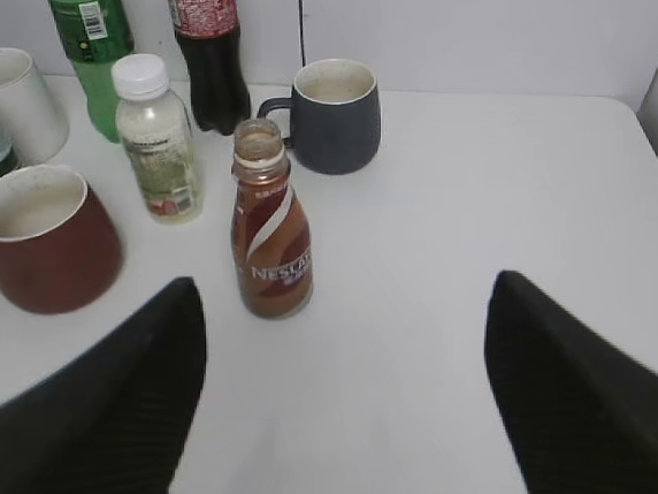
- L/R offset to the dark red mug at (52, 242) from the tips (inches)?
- 7.6 inches to the left
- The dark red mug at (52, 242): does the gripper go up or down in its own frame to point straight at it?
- down
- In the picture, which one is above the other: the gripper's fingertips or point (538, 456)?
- the gripper's fingertips
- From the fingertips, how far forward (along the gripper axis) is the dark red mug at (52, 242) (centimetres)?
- ~23.6 centimetres
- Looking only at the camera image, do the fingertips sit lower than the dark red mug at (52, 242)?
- yes
